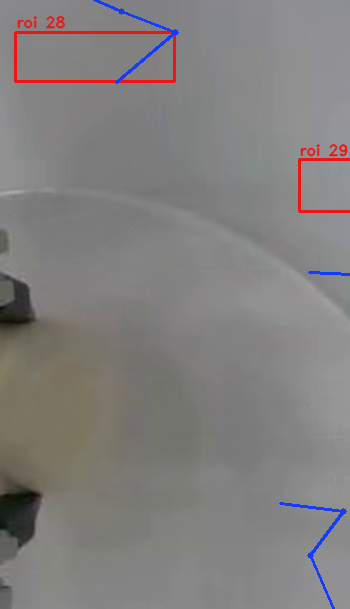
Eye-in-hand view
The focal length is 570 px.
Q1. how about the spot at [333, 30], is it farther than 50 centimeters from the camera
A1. No

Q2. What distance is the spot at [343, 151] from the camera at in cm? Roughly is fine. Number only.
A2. 25

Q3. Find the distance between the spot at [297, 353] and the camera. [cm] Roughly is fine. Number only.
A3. 22

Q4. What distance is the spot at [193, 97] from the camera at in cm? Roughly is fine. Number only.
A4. 25

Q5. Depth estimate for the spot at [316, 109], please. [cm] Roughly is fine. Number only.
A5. 25

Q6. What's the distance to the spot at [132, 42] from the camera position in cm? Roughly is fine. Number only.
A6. 25

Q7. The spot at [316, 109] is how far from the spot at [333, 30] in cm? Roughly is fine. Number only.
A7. 3

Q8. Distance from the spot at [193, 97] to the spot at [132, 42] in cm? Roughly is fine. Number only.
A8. 3

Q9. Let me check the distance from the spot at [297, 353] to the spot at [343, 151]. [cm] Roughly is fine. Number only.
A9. 9

